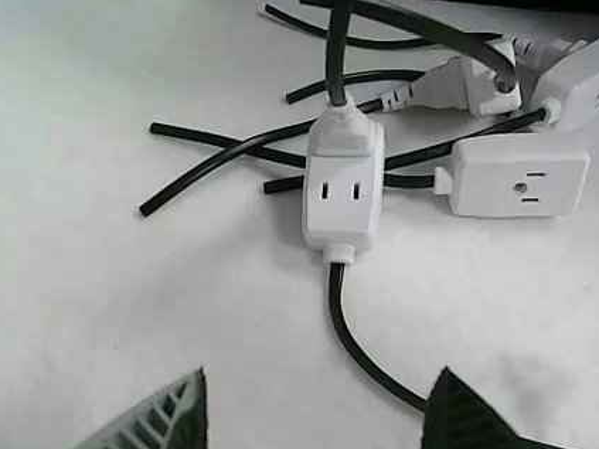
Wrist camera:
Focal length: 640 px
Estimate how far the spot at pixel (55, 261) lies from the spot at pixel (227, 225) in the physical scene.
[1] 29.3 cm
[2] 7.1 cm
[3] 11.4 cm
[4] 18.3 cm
2

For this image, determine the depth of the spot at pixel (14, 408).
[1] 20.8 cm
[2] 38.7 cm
1

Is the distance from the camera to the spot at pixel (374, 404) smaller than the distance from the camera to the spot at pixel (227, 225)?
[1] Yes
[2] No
1

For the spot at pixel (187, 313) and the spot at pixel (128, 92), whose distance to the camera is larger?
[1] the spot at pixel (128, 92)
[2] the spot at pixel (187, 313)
1

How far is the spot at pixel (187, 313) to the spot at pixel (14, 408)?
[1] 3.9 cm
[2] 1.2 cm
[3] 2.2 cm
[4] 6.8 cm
4

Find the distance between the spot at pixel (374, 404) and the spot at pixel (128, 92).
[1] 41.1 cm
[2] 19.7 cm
2

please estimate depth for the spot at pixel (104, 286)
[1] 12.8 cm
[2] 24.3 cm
2

